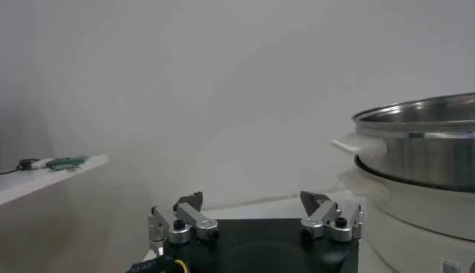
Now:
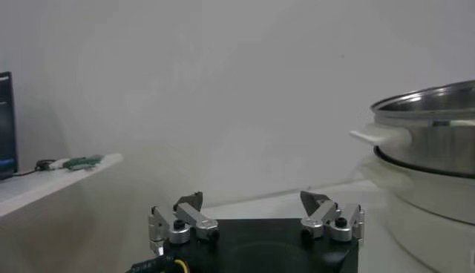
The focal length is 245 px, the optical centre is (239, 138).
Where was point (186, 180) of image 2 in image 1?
[172, 184]
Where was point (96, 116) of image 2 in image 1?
[83, 117]
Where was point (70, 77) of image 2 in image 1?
[58, 76]
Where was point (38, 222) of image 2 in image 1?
[17, 222]
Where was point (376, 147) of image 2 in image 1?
[357, 156]
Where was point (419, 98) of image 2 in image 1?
[398, 110]
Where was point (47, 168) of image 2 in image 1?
[30, 168]
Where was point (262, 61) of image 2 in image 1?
[252, 69]
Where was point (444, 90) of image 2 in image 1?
[422, 104]
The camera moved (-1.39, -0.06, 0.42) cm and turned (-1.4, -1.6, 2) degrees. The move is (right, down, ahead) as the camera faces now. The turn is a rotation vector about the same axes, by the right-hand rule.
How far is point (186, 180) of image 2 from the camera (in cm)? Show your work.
Match in image 1: (172, 184)
Lens distortion: small
Without the rotation = (172, 184) rotated by (1.4, 1.6, -2) degrees = (181, 180)
Shift in x = 181 − 186 = -5 px, too small to triangulate
Depth ≈ 68.5 cm
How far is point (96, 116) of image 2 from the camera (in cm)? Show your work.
Match in image 1: (83, 117)
Lens distortion: small
Without the rotation = (83, 117) rotated by (1.4, 1.6, -2) degrees = (91, 117)
Shift in x = 91 − 96 = -5 px, too small to triangulate
Depth ≈ 66.6 cm
